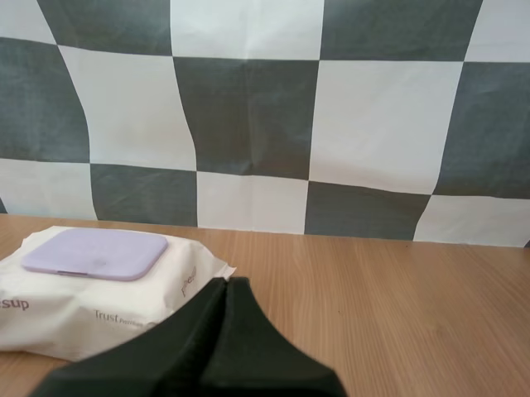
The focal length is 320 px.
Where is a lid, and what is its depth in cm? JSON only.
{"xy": [94, 253], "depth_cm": 27.9}
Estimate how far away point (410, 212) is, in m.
0.435
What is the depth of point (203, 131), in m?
0.412
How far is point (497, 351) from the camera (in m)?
0.270
